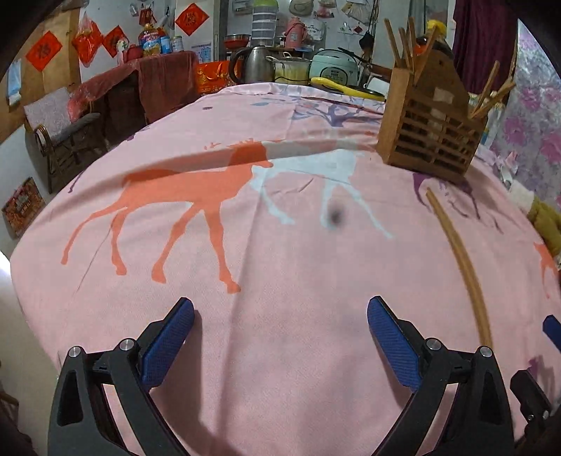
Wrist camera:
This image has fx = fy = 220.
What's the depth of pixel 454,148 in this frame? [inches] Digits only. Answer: 8.3
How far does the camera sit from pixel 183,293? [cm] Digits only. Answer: 11.8
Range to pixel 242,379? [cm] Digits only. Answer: 8.9
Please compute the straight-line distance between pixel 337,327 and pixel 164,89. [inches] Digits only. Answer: 74.6
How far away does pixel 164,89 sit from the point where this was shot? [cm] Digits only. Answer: 120.5
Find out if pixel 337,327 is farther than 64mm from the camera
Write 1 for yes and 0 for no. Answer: 1
